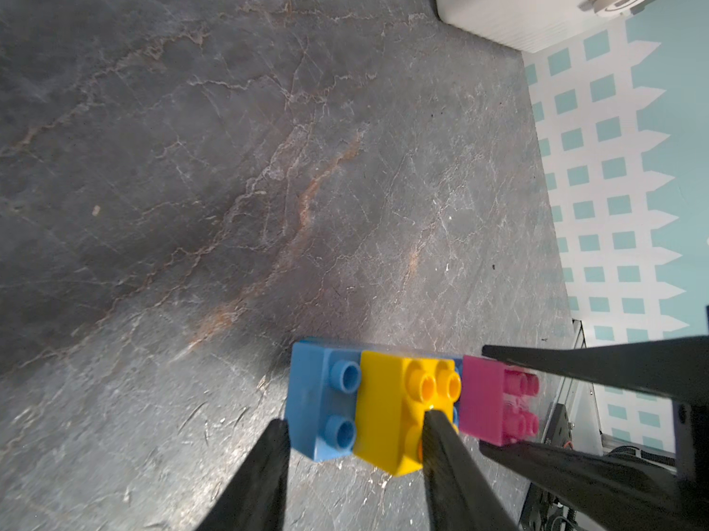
Relative to the camera, the surface at x=687, y=48 sits at a depth of 42.4 centimetres.
Going straight from the surface at x=250, y=306 to the surface at x=687, y=48 covers 63.6 centimetres.
Measured in 3D, the distance from the surface at x=59, y=427 to the surface at x=373, y=316 is 16.8 centimetres.
Looking at the surface at x=557, y=28 and the surface at x=250, y=306, what sits nearer the lens is the surface at x=250, y=306.
The actual distance between the surface at x=360, y=303 and the surface at x=557, y=28 is close to 43.8 centimetres.
Between the surface at x=144, y=305 and the surface at x=360, y=303, the one that comes first in depth is the surface at x=144, y=305.
Of the surface at x=373, y=316 and the surface at x=59, y=427, the shallower in depth is the surface at x=59, y=427.
